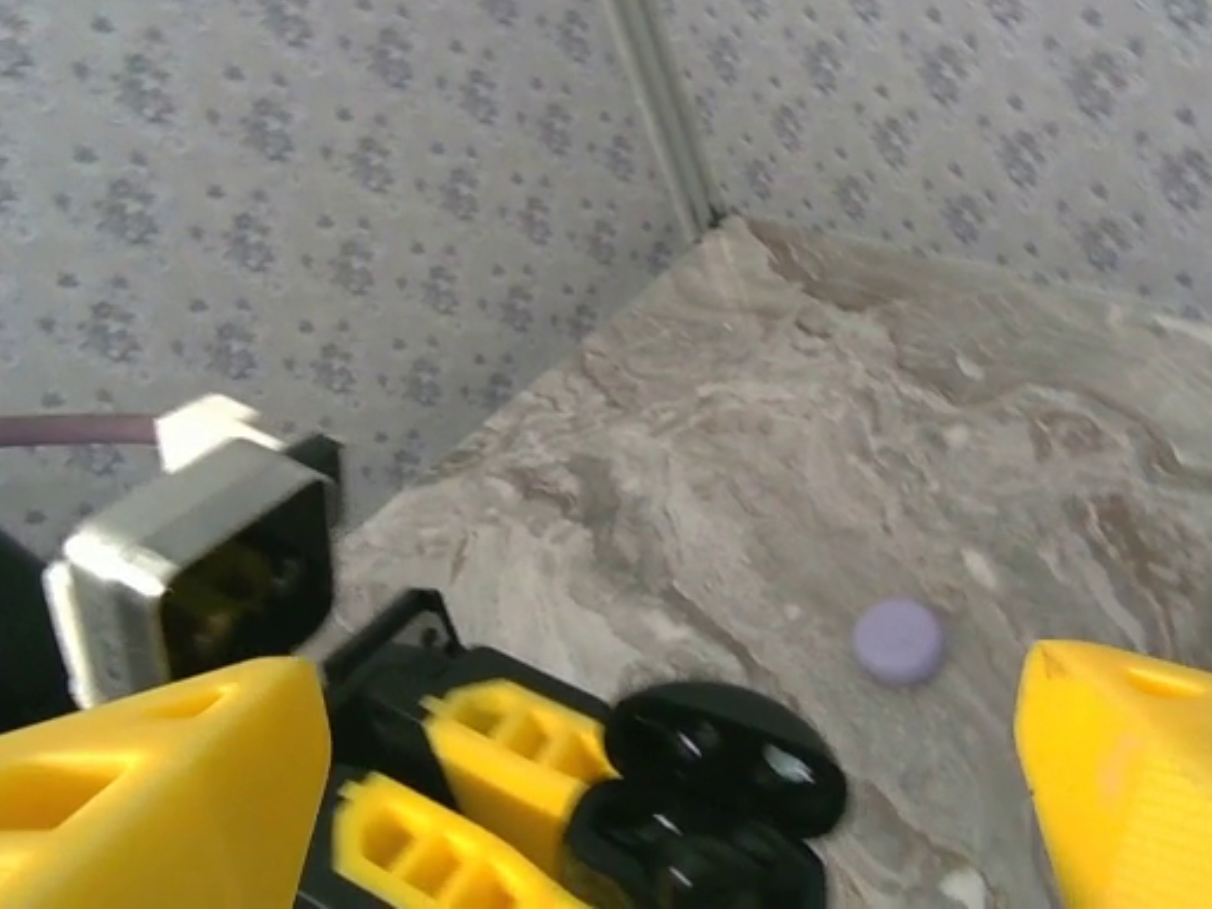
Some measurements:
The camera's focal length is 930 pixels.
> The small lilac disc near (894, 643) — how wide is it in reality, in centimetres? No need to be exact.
5 cm
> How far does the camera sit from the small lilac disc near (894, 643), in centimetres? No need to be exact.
50 cm
